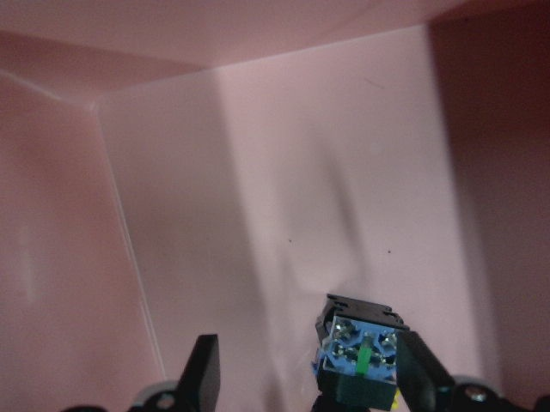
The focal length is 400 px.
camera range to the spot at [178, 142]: 18.7cm.
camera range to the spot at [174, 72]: 17.9cm.
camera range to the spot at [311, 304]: 19.5cm.
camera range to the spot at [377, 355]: 17.0cm.
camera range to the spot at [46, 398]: 12.6cm.
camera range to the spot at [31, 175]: 14.0cm.
